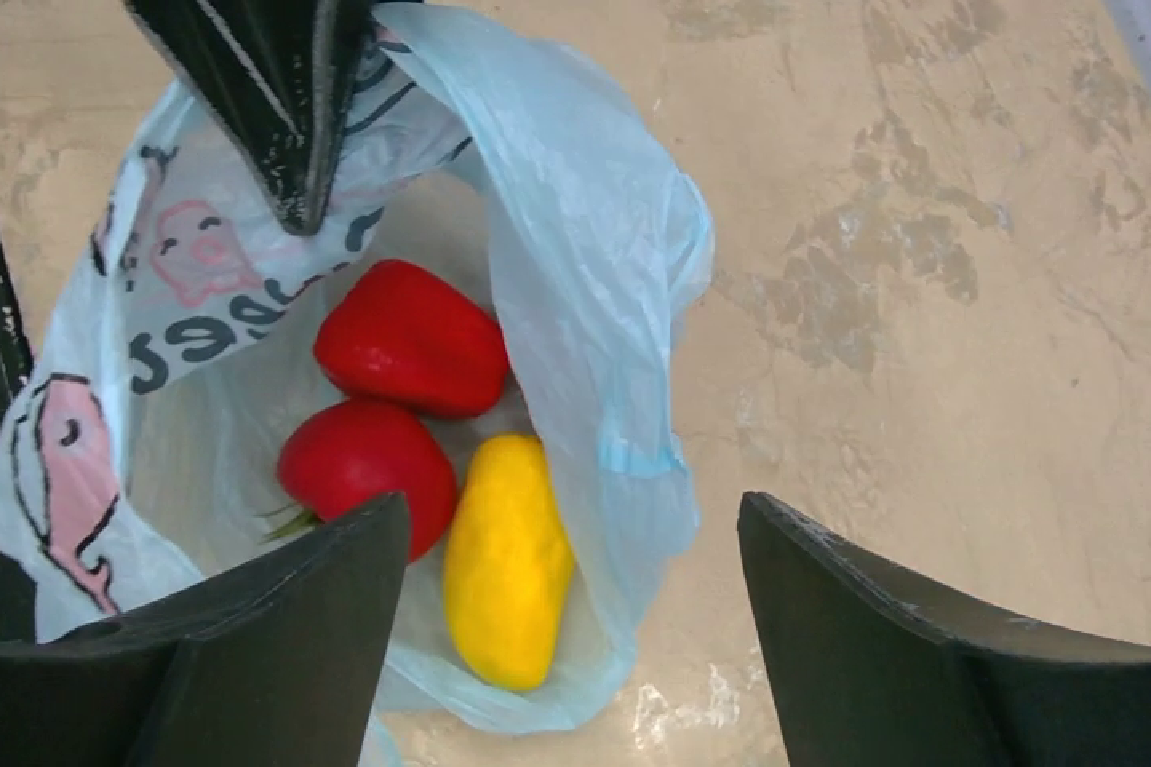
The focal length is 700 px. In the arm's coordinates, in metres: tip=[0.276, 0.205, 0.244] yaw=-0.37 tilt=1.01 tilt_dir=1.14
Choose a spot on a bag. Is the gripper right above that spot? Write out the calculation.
Bag: pixel (175, 403)
Spot straight below the gripper: (538, 522)
Gap right in the picture ≈ -0.193 m
Gap up in the picture ≈ 0.063 m
Picture right, in the arm's axes = (cos(yaw), sin(yaw)) = (cos(-0.37), sin(-0.37)) = (0.932, -0.362)
Picture up, in the arm's axes = (-sin(yaw), cos(yaw)) = (0.362, 0.932)
Move = gap right × picture right + gap up × picture up = -0.193 × (0.932, -0.362) + 0.063 × (0.362, 0.932) = (-0.157, 0.129) m
New position = tip + move = (0.276, 0.205) + (-0.157, 0.129) = (0.119, 0.334) m
Distance to move = √((-0.157)² + 0.129²) = 0.203 m
Lined up (within 0.02 m)? 0.203 ≥ 0.02, so no
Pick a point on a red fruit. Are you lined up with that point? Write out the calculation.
Red fruit: pixel (362, 451)
Spot straight below the gripper: (538, 522)
Gap right in the picture ≈ -0.077 m
Gap up in the picture ≈ 0.030 m
Picture right, in the arm's axes = (cos(yaw), sin(yaw)) = (cos(-0.37), sin(-0.37)) = (0.932, -0.362)
Picture up, in the arm's axes = (-sin(yaw), cos(yaw)) = (0.362, 0.932)
Move = gap right × picture right + gap up × picture up = -0.077 × (0.932, -0.362) + 0.030 × (0.362, 0.932) = (-0.061, 0.056) m
New position = tip + move = (0.276, 0.205) + (-0.061, 0.056) = (0.215, 0.261) m
Distance to move = √((-0.061)² + 0.056²) = 0.083 m
Lined up (within 0.02 m)? 0.083 ≥ 0.02, so no
